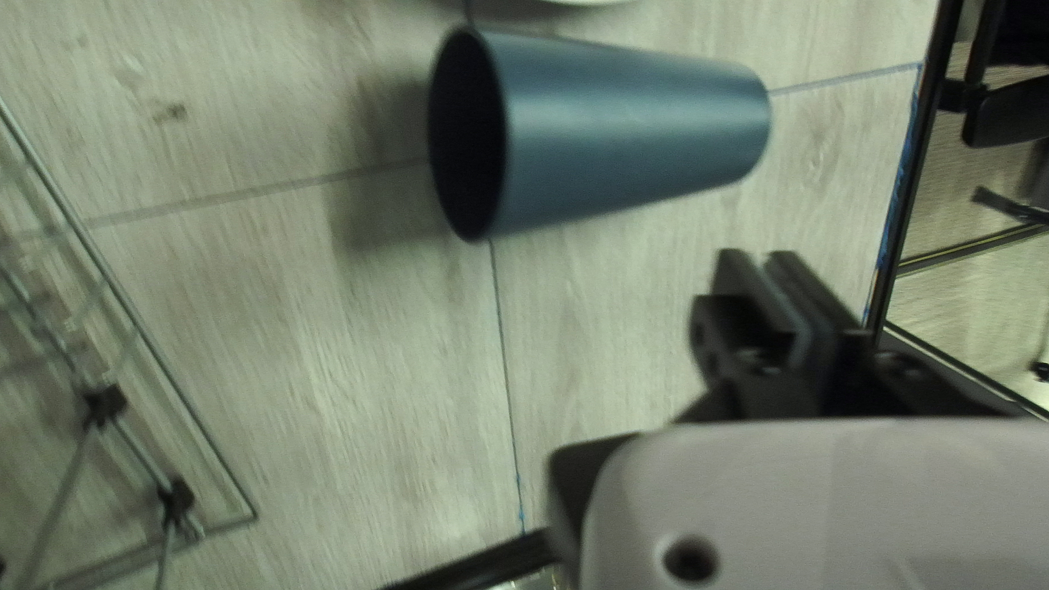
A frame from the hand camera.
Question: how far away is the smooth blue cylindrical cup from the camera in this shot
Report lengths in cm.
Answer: 22.2 cm

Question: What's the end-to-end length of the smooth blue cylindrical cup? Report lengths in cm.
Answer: 15.7 cm

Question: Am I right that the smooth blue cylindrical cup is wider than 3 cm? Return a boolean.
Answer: True

